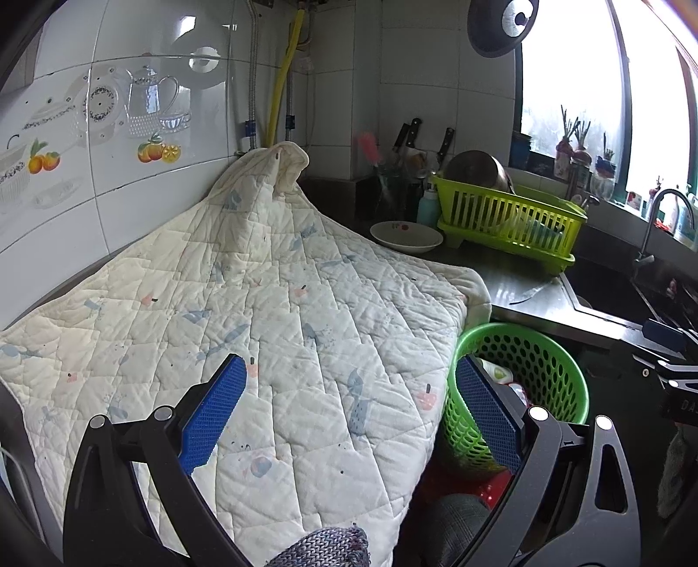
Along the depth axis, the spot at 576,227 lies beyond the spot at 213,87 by 2.6 in.
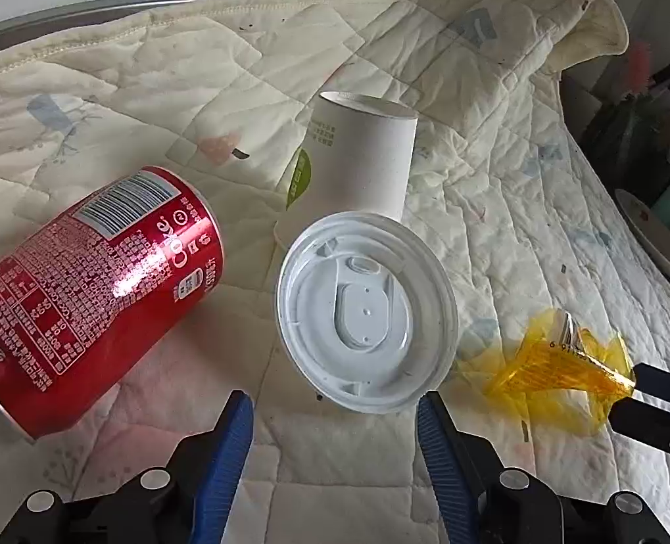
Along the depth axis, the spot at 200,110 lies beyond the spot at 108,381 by 4.4 in.
